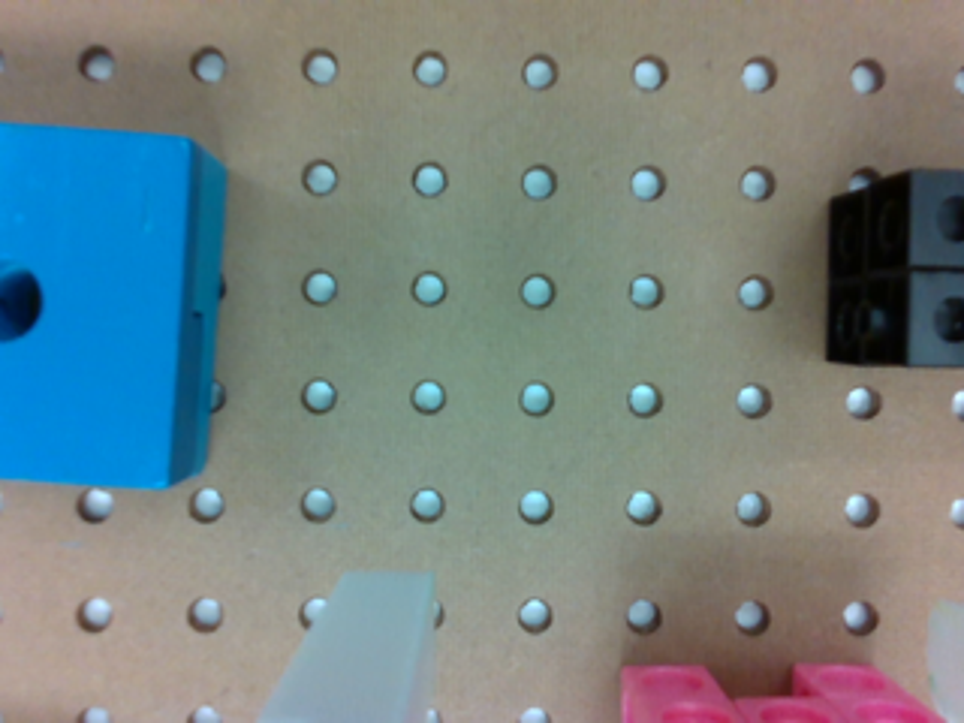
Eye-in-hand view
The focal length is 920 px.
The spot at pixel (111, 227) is 2.9 centimetres above the tabletop.
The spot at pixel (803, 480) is 0.0 centimetres above the tabletop.
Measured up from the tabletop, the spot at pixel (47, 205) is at 2.9 centimetres.
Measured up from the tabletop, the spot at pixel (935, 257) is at 3.9 centimetres.
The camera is 21.5 centimetres above the tabletop.
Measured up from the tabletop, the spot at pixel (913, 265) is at 3.9 centimetres.
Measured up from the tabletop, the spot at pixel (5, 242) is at 2.9 centimetres.
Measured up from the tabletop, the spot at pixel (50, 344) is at 3.0 centimetres.
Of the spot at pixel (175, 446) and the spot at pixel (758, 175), the spot at pixel (175, 446) is higher.
